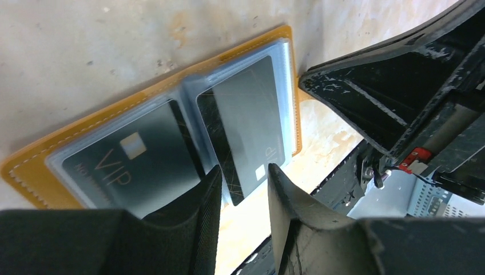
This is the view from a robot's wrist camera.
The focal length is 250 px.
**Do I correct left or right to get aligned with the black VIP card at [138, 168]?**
left

